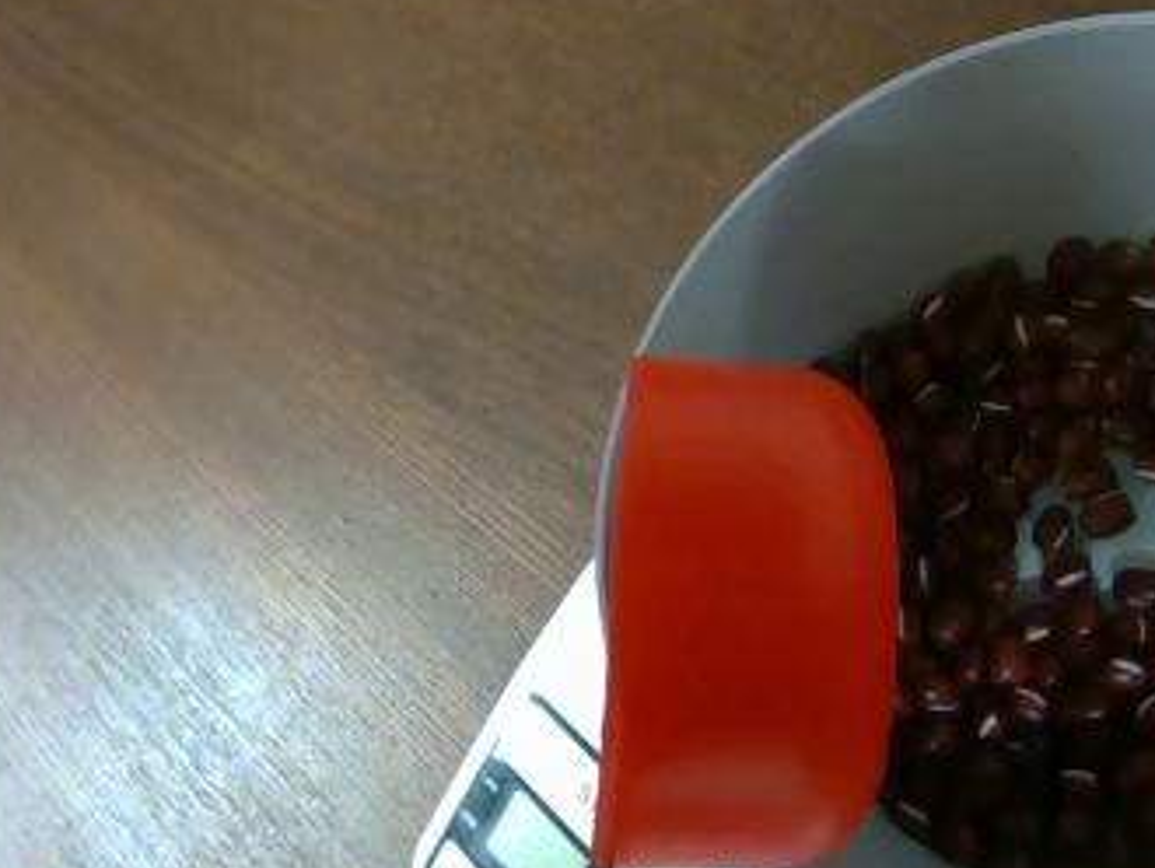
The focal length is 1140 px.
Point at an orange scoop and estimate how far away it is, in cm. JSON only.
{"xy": [750, 516], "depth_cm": 10.9}
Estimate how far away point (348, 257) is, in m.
0.322
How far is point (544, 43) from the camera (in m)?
0.298
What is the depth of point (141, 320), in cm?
36.8
